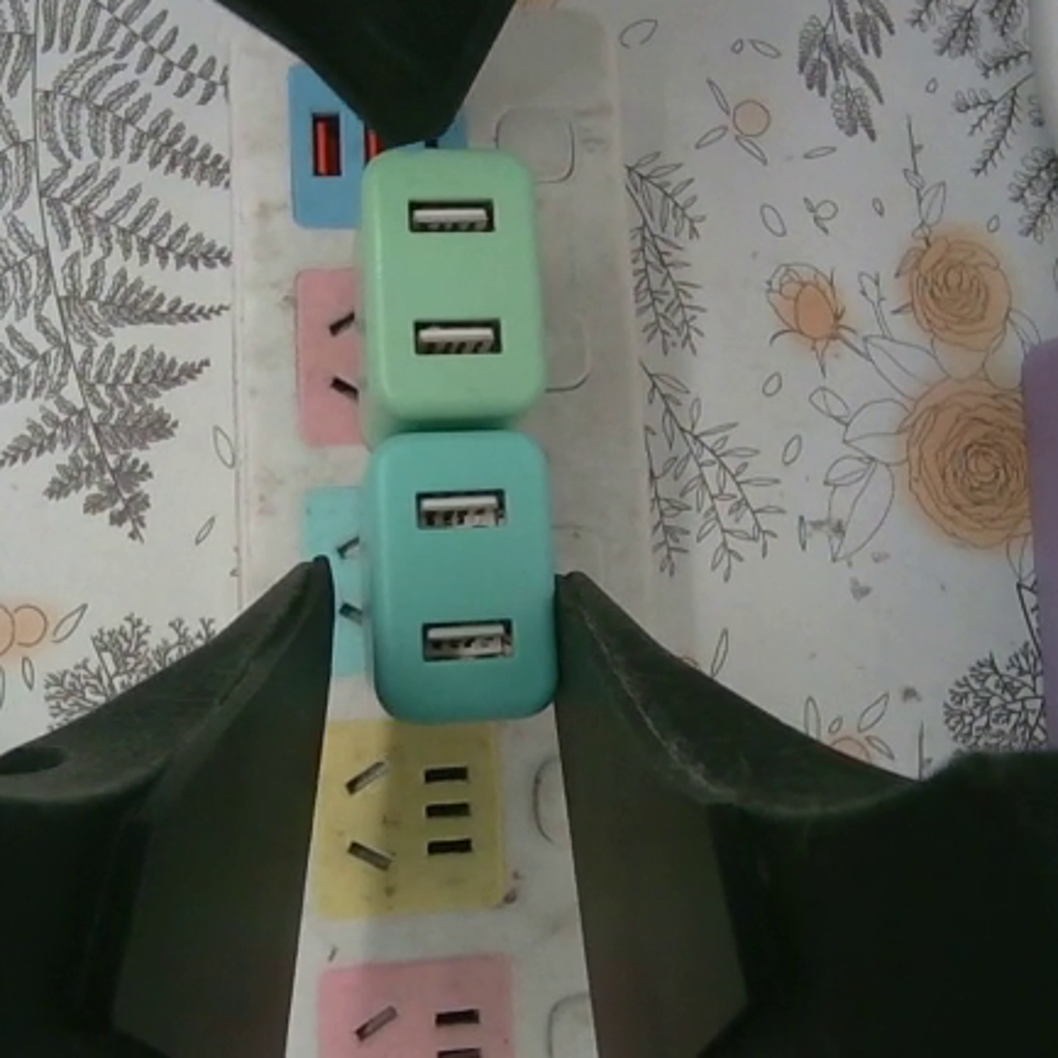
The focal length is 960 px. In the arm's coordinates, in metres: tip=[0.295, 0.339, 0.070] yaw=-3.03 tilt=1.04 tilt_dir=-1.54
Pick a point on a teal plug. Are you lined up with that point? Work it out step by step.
Teal plug: pixel (458, 582)
Going straight down, the gripper lands at: (438, 591)
Offset right in the picture ≈ 0.001 m
Offset up in the picture ≈ 0.001 m
Picture right, in the arm's axes = (cos(yaw), sin(yaw)) = (cos(-3.03), sin(-3.03)) = (-0.994, -0.111)
Picture up, in the arm's axes = (-sin(yaw), cos(yaw)) = (0.111, -0.994)
Move = offset right × picture right + offset up × picture up = 0.001 × (-0.994, -0.111) + 0.001 × (0.111, -0.994) = (-0.001, -0.001) m
Goal = tip + move = (0.295, 0.339) + (-0.001, -0.001) = (0.294, 0.338) m
Length of the move = √((-0.001)² + (-0.001)²) = 0.001 m
Lined up (within 0.02 m)? 0.001 < 0.02, so yes
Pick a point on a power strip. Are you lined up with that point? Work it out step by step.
Power strip: pixel (265, 252)
Going straight down, the gripper lands at: (438, 591)
Offset right in the picture ≈ -0.030 m
Offset up in the picture ≈ 0.064 m
Picture right, in the arm's axes = (cos(yaw), sin(yaw)) = (cos(-3.03), sin(-3.03)) = (-0.994, -0.111)
Picture up, in the arm's axes = (-sin(yaw), cos(yaw)) = (0.111, -0.994)
Move = offset right × picture right + offset up × picture up = -0.030 × (-0.994, -0.111) + 0.064 × (0.111, -0.994) = (0.037, -0.060) m
Goal = tip + move = (0.295, 0.339) + (0.037, -0.060) = (0.332, 0.279) m
Length of the move = √(0.037² + (-0.060)²) = 0.070 m
Lined up (within 0.02 m)? 0.070 ≥ 0.02, so no
